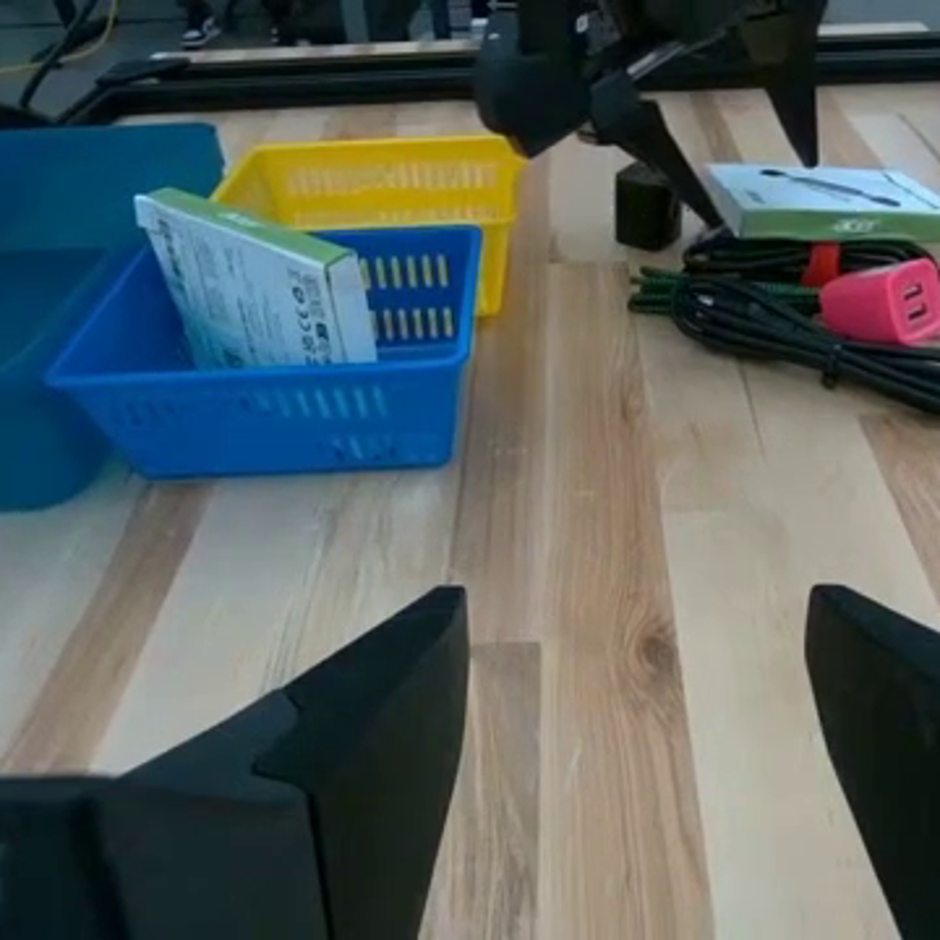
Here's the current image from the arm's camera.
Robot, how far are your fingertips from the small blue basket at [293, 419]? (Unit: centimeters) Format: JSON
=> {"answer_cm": 23.8}
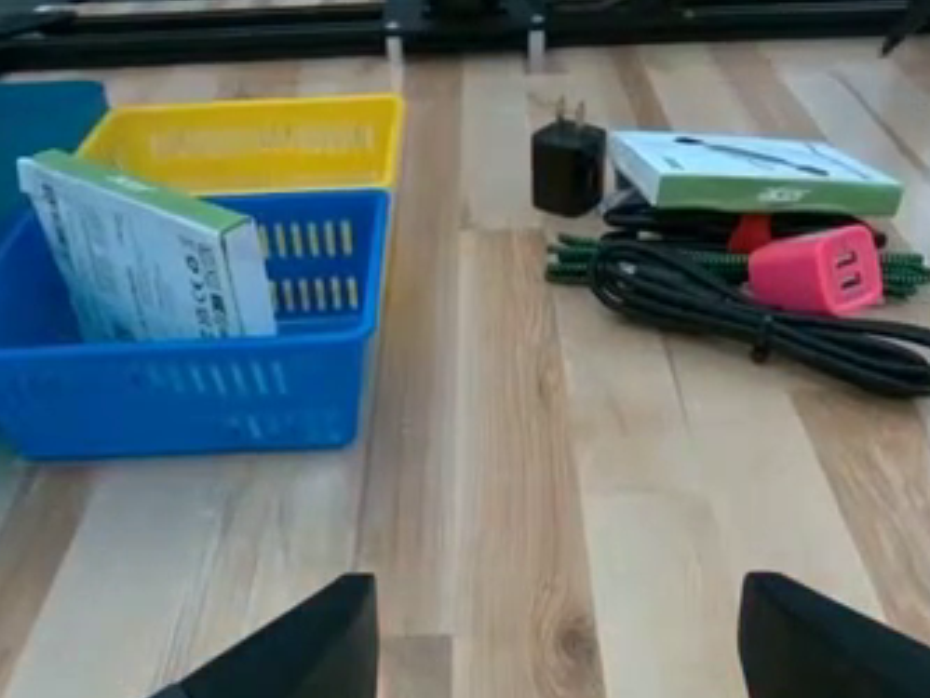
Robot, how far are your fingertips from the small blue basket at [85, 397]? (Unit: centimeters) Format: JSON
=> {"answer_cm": 25.5}
